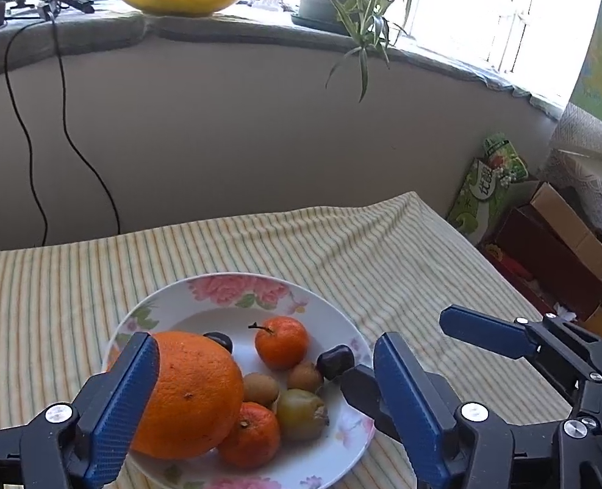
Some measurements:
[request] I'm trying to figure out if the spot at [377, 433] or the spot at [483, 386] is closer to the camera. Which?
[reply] The spot at [377, 433].
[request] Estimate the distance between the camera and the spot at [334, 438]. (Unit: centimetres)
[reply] 20.4 centimeters.
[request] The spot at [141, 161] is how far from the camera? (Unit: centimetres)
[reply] 45.7 centimeters.
